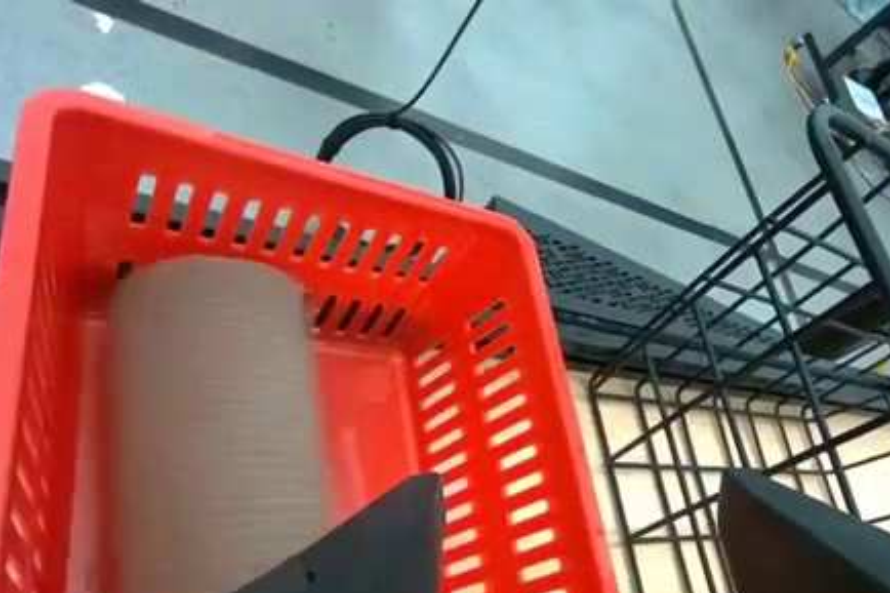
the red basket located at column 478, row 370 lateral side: left
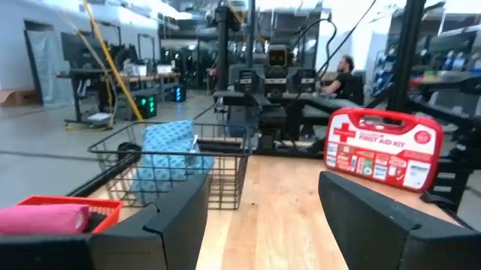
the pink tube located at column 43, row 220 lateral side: left
